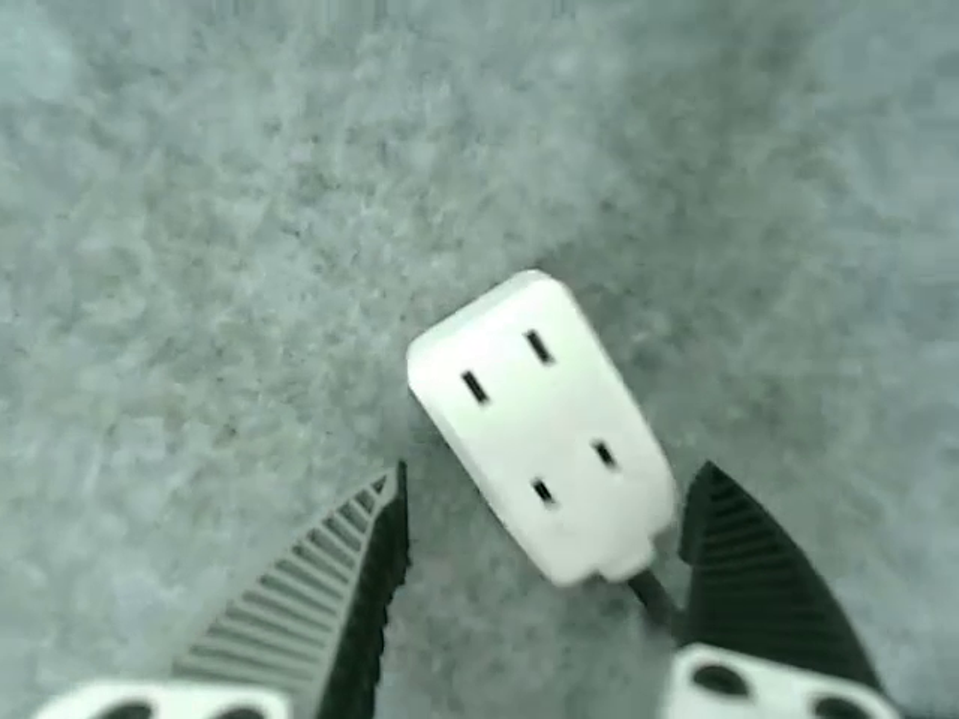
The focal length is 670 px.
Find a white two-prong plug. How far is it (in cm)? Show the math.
Pixel: (520, 388)
Endpoints: (479, 485), (628, 391)
Span in pixels = sqrt((628 - 479)^2 + (485 - 391)^2) = 176 px
Real span ≈ 2.9 cm
Distance from the camera = focal length * real span / span in pixels = 670 * 2.9 / 176 = 11.0 cm
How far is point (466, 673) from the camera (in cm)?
14.1
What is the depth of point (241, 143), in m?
0.113
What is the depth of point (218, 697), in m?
0.070
